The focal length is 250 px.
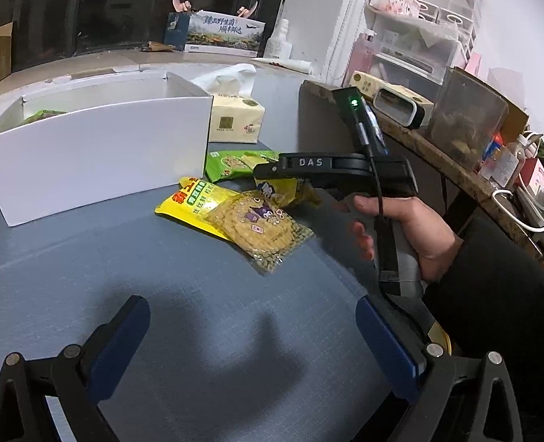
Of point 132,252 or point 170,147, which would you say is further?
point 170,147

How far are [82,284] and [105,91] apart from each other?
1.095ft

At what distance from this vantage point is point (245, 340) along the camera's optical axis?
0.19 meters

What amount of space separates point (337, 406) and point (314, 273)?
0.456ft

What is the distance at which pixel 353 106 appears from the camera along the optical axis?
217mm

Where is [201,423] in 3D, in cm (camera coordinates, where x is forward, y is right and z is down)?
(12.5, -4.6, 14.0)

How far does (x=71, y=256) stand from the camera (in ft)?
0.61

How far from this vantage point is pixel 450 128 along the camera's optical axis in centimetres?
43.8

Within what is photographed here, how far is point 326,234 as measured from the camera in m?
0.31

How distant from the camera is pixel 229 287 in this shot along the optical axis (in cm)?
22.1

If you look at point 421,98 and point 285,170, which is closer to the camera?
point 285,170

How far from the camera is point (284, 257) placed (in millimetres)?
264

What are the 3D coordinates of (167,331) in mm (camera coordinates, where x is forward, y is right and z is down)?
(172, -82, 88)

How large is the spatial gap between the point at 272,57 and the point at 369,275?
78.1 cm

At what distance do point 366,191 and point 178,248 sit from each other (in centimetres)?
19.3

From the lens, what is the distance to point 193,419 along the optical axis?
4.94 inches

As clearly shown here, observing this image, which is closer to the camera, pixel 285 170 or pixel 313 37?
pixel 285 170
